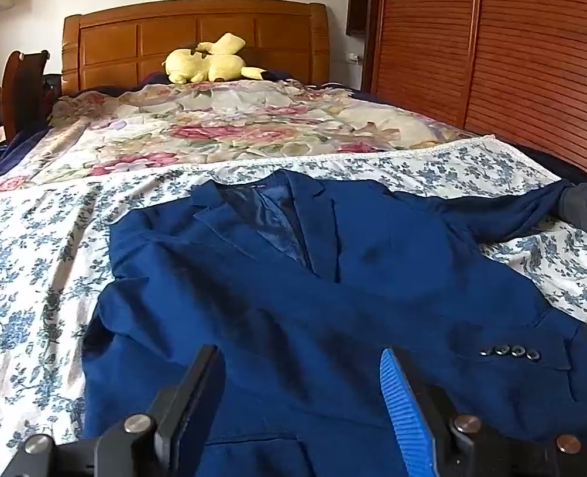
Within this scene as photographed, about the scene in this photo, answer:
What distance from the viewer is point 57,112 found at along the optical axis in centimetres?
120.1

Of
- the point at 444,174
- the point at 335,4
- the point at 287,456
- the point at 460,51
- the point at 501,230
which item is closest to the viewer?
the point at 287,456

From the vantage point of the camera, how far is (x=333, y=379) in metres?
0.25

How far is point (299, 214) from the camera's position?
519 mm

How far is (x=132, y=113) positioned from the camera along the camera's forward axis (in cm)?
120.8

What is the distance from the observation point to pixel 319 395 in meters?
0.24

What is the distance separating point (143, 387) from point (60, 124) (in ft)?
4.19

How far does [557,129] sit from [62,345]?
3.861 ft

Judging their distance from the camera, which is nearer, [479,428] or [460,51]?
[479,428]

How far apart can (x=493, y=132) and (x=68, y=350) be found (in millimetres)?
1248

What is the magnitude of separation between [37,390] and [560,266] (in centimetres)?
65.9

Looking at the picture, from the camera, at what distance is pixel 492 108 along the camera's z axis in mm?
1016

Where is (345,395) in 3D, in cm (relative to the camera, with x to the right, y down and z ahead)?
(3.7, 11.2, 23.8)

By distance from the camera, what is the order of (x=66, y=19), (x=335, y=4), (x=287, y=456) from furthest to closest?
(x=335, y=4) > (x=66, y=19) > (x=287, y=456)

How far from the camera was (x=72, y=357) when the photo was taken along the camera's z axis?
269 mm

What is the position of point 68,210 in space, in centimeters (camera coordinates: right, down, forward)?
(-37.9, -5.2, 52.0)

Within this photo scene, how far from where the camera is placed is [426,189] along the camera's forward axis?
2.081ft

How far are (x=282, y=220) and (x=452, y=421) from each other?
0.43 metres

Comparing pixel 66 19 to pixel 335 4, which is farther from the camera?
pixel 335 4

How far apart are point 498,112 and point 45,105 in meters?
1.75

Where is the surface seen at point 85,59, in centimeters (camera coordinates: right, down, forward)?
(-106.1, -92.3, 144.2)

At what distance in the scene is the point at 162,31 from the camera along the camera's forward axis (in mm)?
1539
